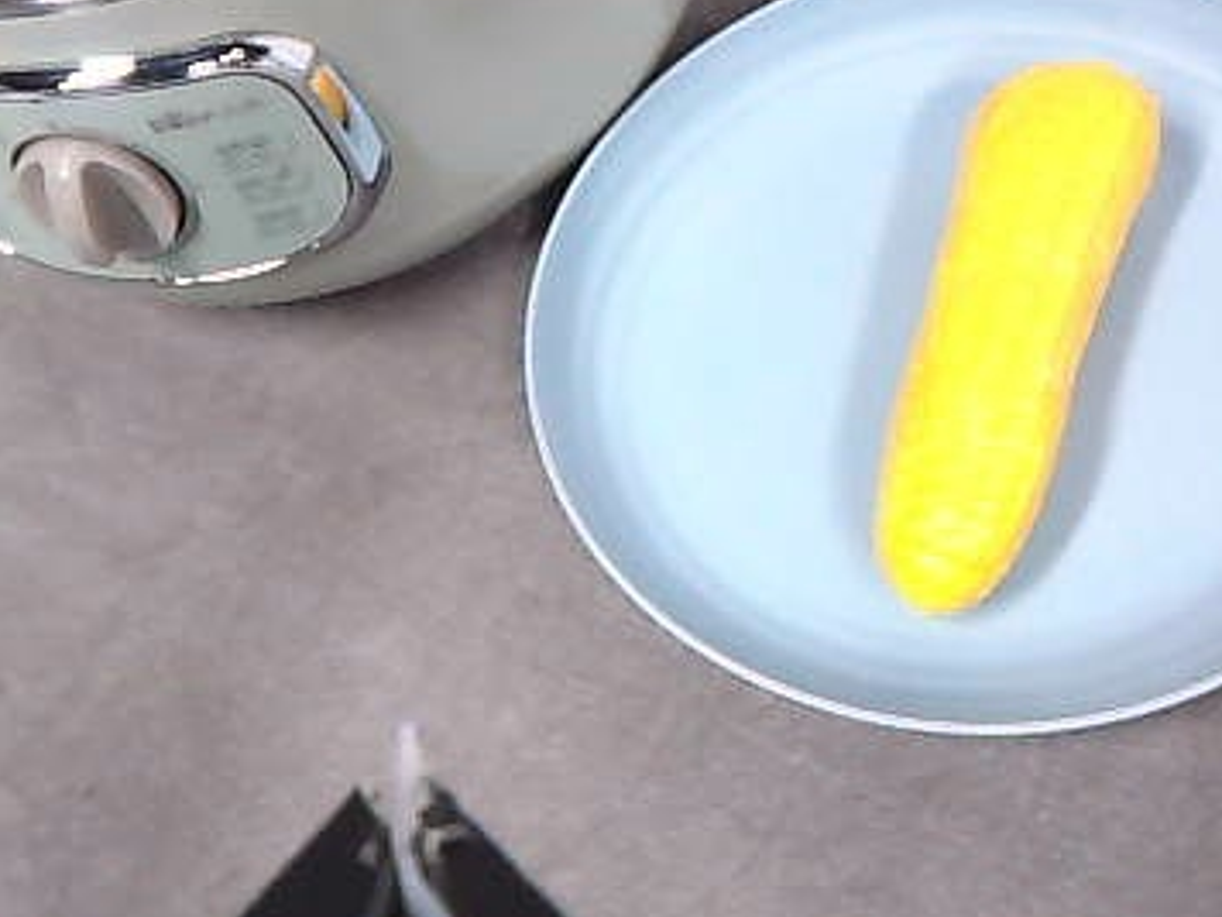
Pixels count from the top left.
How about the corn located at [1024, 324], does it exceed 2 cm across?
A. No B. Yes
B.
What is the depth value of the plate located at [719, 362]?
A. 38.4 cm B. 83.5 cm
A.
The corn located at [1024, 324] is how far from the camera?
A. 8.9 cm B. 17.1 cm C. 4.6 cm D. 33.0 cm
D.
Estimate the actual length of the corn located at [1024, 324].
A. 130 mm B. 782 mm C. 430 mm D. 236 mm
A.
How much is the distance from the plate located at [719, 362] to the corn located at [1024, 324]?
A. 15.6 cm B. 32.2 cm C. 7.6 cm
C.
